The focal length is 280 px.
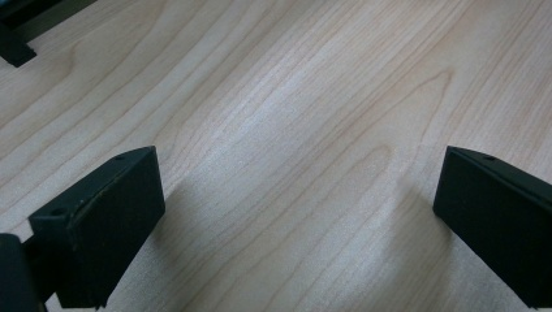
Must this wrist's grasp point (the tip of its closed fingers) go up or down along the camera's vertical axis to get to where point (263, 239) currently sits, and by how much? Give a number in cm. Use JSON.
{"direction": "down", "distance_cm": 2.4}

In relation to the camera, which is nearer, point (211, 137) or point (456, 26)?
point (211, 137)

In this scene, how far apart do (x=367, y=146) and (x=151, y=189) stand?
83 mm

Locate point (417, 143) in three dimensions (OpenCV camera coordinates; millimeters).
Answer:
(59, -5, 117)

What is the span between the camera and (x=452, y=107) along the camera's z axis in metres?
0.124

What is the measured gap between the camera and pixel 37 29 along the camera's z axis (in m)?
0.131

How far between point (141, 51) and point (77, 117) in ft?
0.135

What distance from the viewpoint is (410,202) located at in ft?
0.353

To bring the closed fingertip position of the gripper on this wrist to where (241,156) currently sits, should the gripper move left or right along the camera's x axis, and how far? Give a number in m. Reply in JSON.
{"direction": "left", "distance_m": 0.024}

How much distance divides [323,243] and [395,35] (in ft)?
0.353

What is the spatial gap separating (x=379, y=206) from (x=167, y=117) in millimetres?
93

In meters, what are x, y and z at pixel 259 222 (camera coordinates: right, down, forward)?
(-0.006, 0.025, 0.104)

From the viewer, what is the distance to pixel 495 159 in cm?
7.7

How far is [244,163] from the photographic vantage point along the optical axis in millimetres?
112

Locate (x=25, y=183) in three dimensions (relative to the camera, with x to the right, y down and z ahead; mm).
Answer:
(-95, 11, 107)

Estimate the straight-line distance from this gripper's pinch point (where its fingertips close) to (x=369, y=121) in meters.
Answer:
0.037

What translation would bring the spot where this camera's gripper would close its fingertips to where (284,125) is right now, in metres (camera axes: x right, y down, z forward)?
(-0.007, -0.019, 0.006)

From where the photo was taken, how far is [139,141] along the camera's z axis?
114mm

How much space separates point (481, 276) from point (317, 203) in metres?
0.062

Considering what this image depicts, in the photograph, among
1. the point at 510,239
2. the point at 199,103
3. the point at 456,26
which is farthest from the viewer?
the point at 456,26

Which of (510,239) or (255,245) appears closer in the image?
(510,239)

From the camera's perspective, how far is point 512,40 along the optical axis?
0.458 feet

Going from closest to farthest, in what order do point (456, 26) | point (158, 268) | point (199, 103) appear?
point (158, 268), point (199, 103), point (456, 26)

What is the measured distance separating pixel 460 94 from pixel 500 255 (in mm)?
83

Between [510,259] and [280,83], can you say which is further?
[280,83]

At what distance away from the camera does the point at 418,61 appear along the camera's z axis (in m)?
0.133

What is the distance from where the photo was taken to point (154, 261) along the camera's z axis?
98mm
